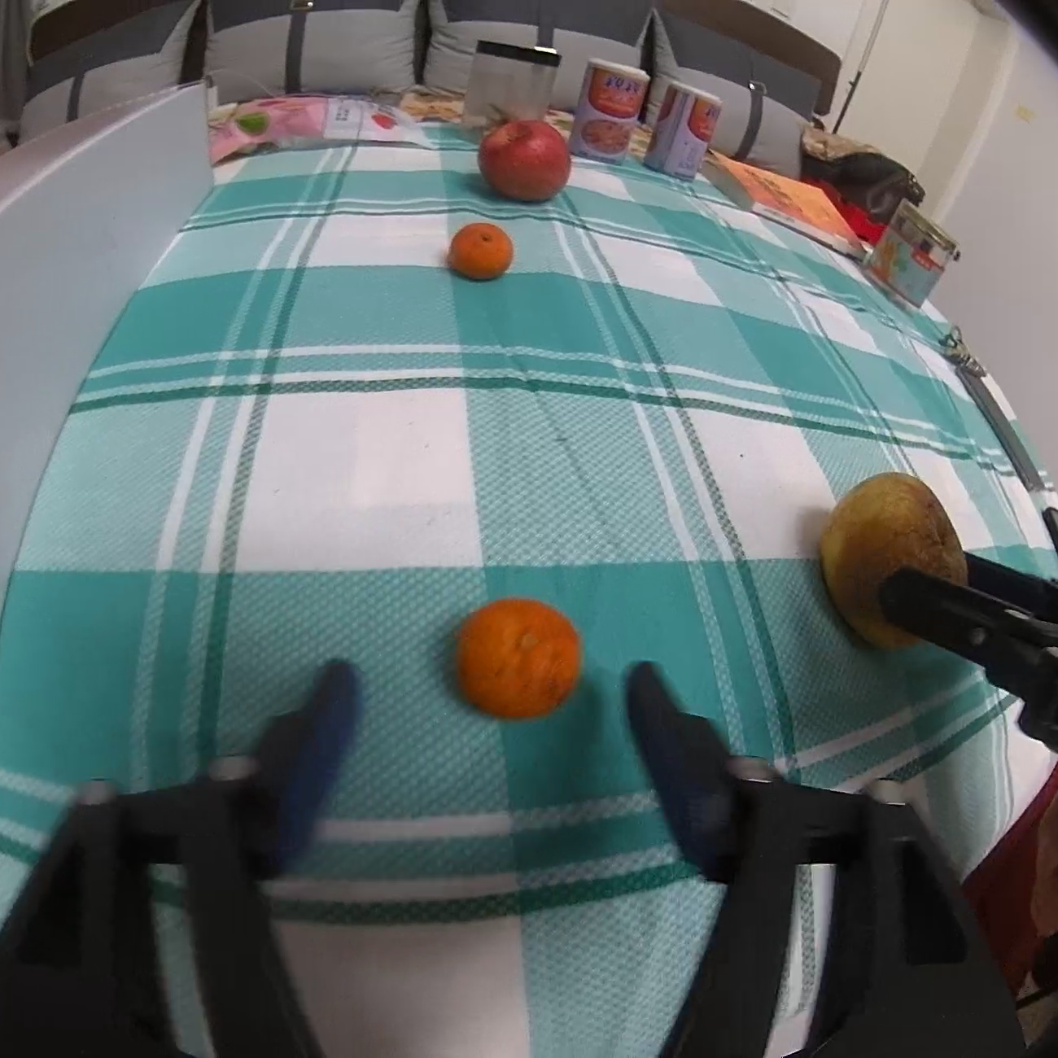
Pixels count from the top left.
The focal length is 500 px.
Perspective aside, which is smaller, the red apple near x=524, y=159 or the small orange fruit near x=519, y=652?
the small orange fruit

To get to the patterned cover near x=321, y=446 in this view, which way must the red apple slide, left or right?
left

Left or right: which way does the small orange fruit near x=519, y=652 travel to reach the patterned cover near x=321, y=446 in this shot?
left

The red apple stays where it is. Does the small orange fruit near x=519, y=652 need to move up or down in the image to get there?
up

Camera-relative depth: does the red apple move closer or farther to get to the small orange fruit near x=519, y=652?
closer

